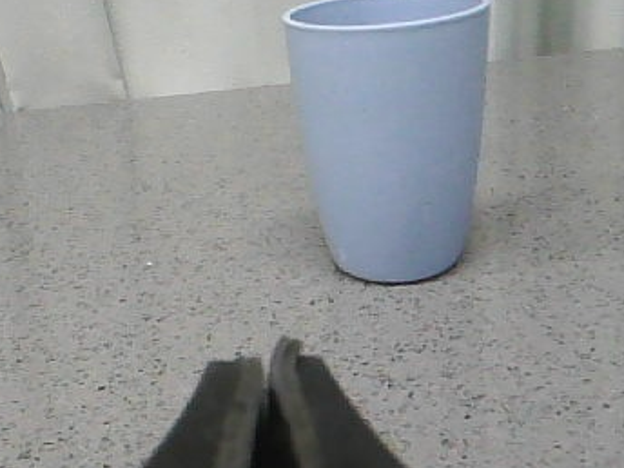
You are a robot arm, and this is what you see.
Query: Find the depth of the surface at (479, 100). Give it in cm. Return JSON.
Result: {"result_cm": 33.9}
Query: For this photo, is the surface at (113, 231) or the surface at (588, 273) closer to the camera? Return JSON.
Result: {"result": "surface at (588, 273)"}
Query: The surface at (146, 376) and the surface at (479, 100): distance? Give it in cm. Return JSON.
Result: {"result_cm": 16.0}
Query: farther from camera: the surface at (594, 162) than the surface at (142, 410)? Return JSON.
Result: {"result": true}
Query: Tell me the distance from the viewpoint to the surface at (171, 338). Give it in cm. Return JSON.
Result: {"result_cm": 33.3}
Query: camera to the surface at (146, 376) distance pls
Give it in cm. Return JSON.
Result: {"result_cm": 31.0}
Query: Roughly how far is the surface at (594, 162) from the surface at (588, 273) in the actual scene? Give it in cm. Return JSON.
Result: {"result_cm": 13.1}
